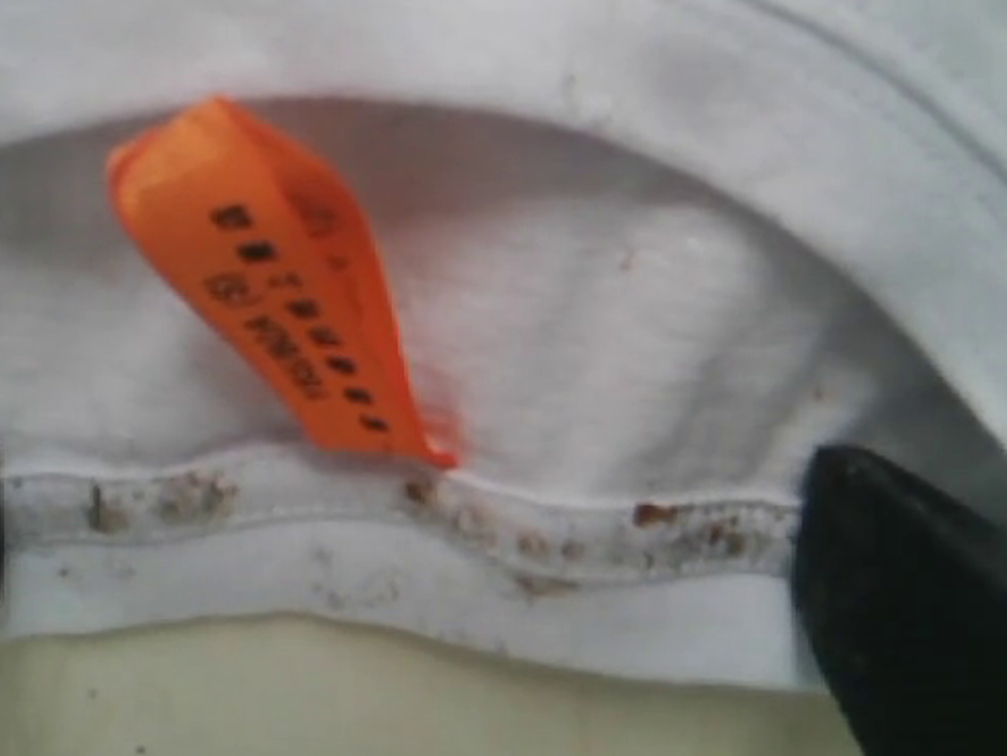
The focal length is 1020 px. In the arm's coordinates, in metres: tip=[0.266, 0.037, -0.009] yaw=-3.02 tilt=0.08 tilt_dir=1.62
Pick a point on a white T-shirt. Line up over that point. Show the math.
White T-shirt: pixel (678, 81)
Going straight down, the gripper lands at: (414, 515)
Offset right in the picture ≈ 0.022 m
Offset up in the picture ≈ 0.055 m
Picture right, in the arm's axes = (cos(yaw), sin(yaw)) = (cos(-3.02), sin(-3.02)) = (-0.993, -0.121)
Picture up, in the arm's axes = (-sin(yaw), cos(yaw)) = (0.121, -0.993)
Move = offset right * picture right + offset up * picture up = 0.022 * (-0.993, -0.121) + 0.055 * (0.121, -0.993) = (-0.015, -0.057) m
Target = tip + move = (0.266, 0.037) + (-0.015, -0.057) = (0.251, -0.020) m
Length of the move = sqrt((-0.015)^2 + (-0.057)^2) = 0.059 m
Already lined up (within 0.02 m)? 0.059 >= 0.02, so no
